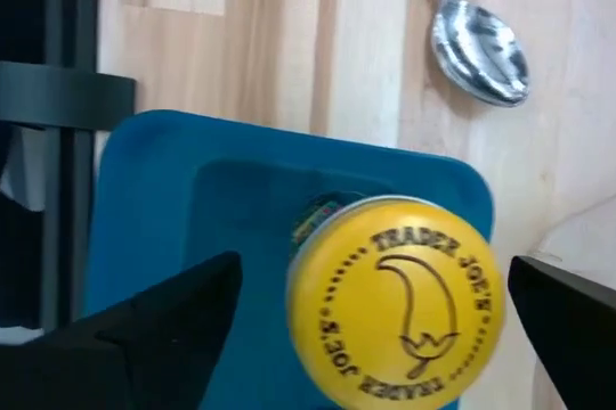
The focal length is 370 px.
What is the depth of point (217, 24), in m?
0.173
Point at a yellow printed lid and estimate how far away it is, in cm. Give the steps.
Pixel: (395, 301)
Edge pixels: (288, 302), (503, 302)
Size in pixels = 503 - 288 = 215 px
True size ≈ 4.7 cm
Depth = focal length · true size / size in pixels = 370 · 4.7 / 215 = 8.1 cm
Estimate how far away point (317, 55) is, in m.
0.180
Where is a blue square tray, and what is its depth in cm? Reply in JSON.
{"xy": [173, 194], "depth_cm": 17.1}
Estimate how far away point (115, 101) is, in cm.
16.4
